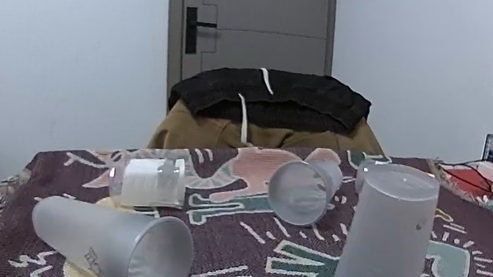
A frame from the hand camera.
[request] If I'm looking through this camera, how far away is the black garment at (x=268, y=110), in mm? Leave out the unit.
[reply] 891
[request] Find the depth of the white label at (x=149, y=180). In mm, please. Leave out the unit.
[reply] 499
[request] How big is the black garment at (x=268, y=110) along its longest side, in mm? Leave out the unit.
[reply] 475
